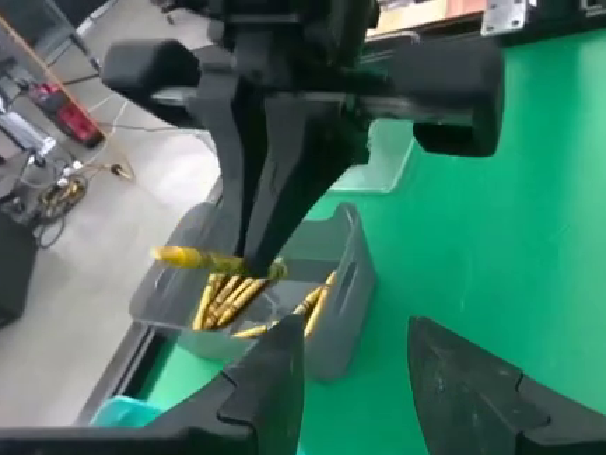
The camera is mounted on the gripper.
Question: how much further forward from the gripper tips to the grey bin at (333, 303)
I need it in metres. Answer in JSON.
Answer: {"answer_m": 0.207}

